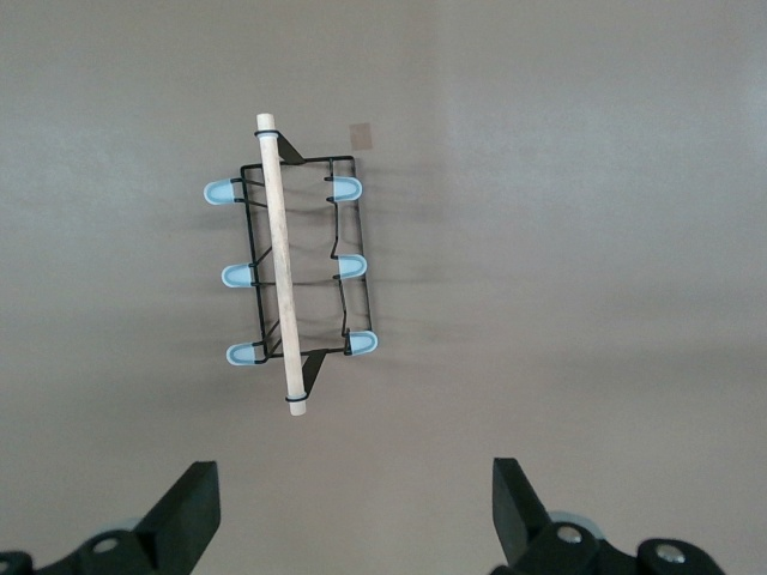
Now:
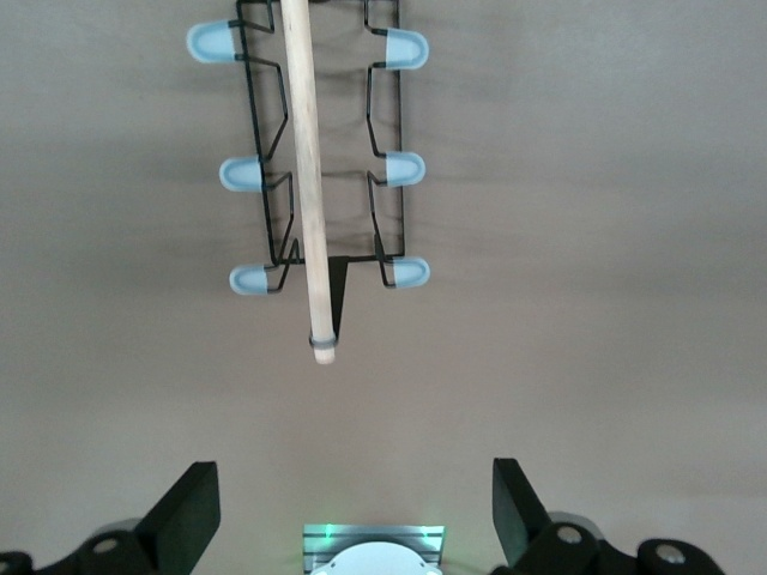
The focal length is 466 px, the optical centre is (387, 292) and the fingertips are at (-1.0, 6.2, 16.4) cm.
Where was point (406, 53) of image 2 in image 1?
[347, 190]
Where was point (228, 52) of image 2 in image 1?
[230, 197]
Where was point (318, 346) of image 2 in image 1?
[292, 402]
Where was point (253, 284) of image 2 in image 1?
[244, 358]
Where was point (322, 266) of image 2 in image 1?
[293, 336]
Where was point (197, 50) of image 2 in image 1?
[209, 198]
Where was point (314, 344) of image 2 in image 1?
[289, 401]
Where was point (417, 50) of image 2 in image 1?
[354, 188]
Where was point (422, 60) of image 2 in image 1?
[358, 194]
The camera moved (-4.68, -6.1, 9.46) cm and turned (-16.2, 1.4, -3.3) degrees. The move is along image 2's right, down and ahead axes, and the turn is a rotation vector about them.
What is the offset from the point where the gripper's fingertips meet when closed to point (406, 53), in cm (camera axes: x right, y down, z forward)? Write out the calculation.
Same point in image 1: (347, 190)
Lens distortion: small
With the camera's turn undone = (347, 190) rotated by (16.2, -1.4, 3.3) degrees = (341, 35)
Parallax in x = 341 − 406 = -65 px
Pixels from centre = 341 − 387 = -46 px
Depth = (focal length × move right − pixels from centre × move ahead) / parallax = (466 × (-4.68) − (-46) × 9.46) / (-65) = (-2180.88 − (-435.16)) / (-65) = -1745.72 / (-65) = 26.9 cm
Right of the camera ≈ 1.1 cm
Down from the camera ≈ -14.0 cm
Offset = (right, down, depth) − fingertips = (1.1, -14.0, 26.9) − (-1.0, 6.2, 16.4) = (2.1, -20.2, 10.5) cm
Is that point where the fingertips would close? no
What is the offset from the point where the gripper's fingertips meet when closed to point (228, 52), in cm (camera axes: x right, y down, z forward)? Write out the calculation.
Same point in image 1: (230, 197)
Lens distortion: small
With the camera's turn undone = (230, 197) rotated by (16.2, -1.4, 3.3) degrees = (209, 35)
Parallax in x = 209 − 228 = -19 px
Pixels from centre = 209 − 387 = -178 px
Depth = (focal length × move right − pixels from centre × move ahead) / parallax = (466 × (-4.68) − (-178) × 9.46) / (-19) = (-2180.88 − (-1683.88)) / (-19) = -497 / (-19) = 26.2 cm
Right of the camera ≈ -9.1 cm
Down from the camera ≈ -13.6 cm
Offset = (right, down, depth) − fingertips = (-9.1, -13.6, 26.2) − (-1.0, 6.2, 16.4) = (-8.1, -19.8, 9.8) cm
Is that point where the fingertips would close? no
